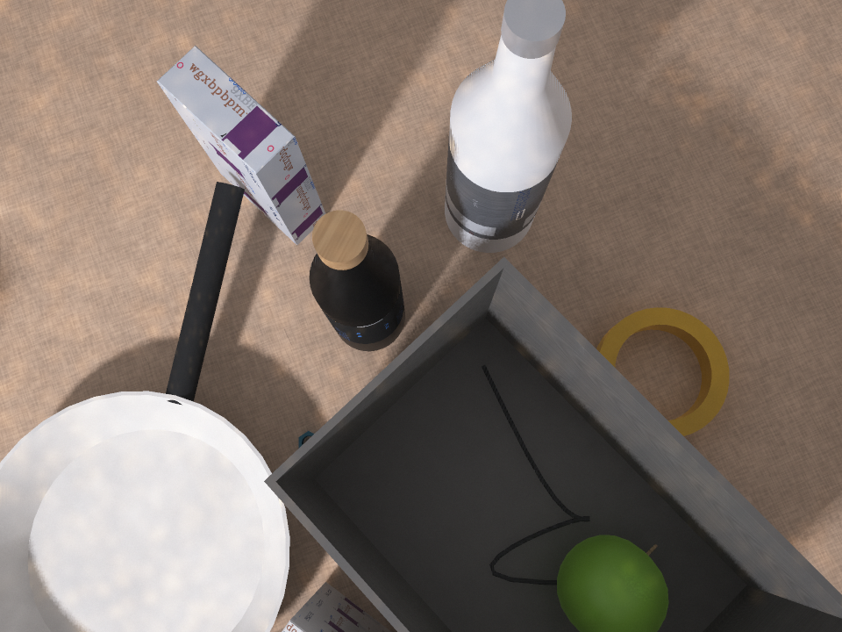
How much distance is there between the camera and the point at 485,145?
1.600 feet

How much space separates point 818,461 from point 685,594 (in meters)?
0.152

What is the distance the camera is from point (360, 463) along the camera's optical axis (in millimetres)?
648

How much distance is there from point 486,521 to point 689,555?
16.0 centimetres

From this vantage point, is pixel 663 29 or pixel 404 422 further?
pixel 663 29

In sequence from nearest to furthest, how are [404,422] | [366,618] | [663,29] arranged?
[366,618], [404,422], [663,29]

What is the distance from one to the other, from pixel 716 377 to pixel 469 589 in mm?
254

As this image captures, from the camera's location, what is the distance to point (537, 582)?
24.65 inches

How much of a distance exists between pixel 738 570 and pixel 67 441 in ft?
1.727

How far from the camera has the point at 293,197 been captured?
1.968 feet

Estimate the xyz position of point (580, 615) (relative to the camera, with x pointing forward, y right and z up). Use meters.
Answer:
(0.561, 0.110, -0.207)

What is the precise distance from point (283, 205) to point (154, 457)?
23.0 cm

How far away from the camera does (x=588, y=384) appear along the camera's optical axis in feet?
1.828

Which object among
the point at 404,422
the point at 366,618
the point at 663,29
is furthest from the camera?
the point at 663,29

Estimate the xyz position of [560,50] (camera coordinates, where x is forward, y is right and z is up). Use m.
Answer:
(0.717, 0.124, 0.235)

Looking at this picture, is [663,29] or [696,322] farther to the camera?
[663,29]

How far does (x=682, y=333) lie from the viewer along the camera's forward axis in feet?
2.145

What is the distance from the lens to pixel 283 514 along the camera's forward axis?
0.600 m

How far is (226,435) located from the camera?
24.56 inches

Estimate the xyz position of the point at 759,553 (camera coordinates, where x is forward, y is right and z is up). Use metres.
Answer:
(0.526, 0.219, -0.154)

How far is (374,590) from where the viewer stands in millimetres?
474

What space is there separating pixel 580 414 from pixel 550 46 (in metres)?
0.336

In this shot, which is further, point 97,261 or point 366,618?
point 97,261
